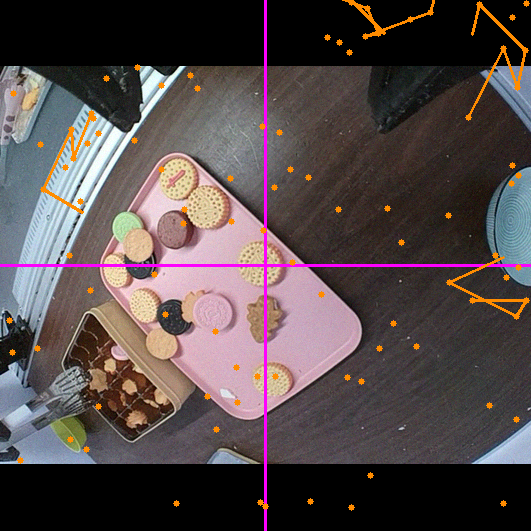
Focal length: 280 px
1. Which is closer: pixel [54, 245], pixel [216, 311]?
Pixel [216, 311].
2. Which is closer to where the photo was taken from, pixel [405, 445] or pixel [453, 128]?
Pixel [453, 128].
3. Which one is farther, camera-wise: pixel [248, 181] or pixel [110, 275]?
Pixel [110, 275].
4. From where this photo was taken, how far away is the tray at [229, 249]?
30.7 centimeters.
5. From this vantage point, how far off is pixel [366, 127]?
24.7 centimeters.
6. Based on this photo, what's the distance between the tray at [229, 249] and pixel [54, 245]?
33.5 centimeters.
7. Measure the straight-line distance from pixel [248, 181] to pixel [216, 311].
14.9 centimeters.
